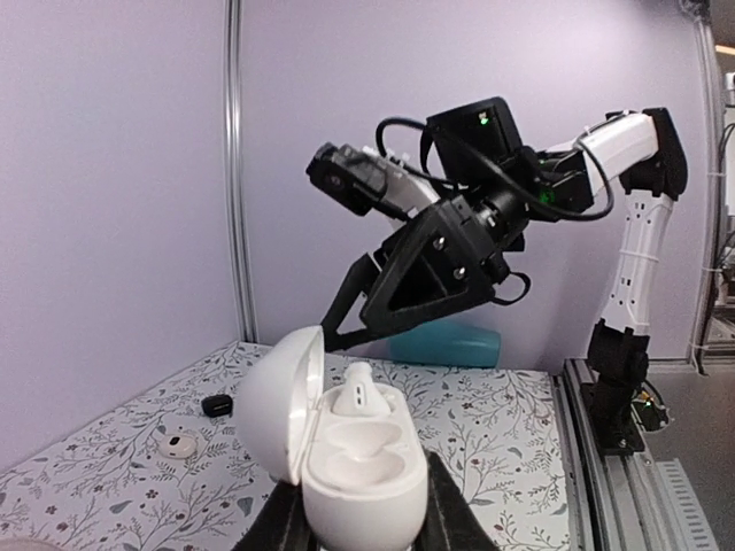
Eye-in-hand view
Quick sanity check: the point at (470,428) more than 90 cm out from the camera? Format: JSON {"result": false}
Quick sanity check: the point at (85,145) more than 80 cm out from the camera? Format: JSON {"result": false}
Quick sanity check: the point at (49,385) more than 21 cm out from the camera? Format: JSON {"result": true}
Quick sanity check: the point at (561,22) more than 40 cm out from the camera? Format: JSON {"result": true}
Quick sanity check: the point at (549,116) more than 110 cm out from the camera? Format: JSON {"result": false}
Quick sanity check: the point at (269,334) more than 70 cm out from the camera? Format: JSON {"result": true}
